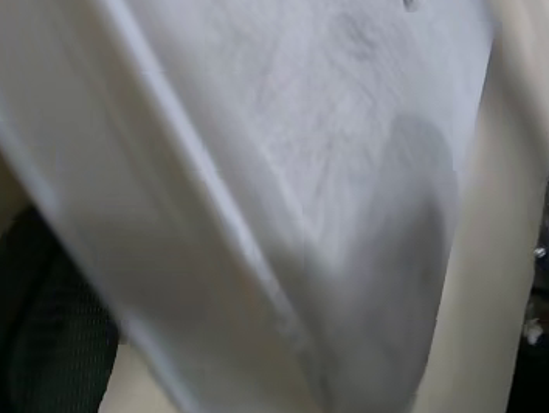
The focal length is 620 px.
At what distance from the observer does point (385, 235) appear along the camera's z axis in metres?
0.082

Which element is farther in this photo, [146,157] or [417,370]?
[417,370]

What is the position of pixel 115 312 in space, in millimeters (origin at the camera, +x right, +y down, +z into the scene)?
(-18, 12, 72)

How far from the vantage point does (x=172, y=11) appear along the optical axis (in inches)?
2.32

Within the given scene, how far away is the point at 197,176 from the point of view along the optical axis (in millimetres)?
59

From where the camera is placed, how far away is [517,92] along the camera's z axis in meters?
0.332

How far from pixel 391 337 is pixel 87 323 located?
1.48 inches

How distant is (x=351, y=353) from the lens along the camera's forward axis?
0.070m

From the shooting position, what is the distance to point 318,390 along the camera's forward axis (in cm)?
6.9

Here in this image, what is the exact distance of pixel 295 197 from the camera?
65mm

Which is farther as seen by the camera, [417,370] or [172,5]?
[417,370]

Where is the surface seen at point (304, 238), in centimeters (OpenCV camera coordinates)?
(0.3, 0.3, 6.5)

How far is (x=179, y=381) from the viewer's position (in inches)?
2.91

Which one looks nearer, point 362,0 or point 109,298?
point 109,298

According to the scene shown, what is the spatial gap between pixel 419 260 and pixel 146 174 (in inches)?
1.83

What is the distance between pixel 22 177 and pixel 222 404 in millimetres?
34

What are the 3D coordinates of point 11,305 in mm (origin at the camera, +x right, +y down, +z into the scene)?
(-27, 10, 64)

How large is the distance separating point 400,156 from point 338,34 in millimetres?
21

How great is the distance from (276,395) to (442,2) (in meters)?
0.105

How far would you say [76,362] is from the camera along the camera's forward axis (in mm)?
75
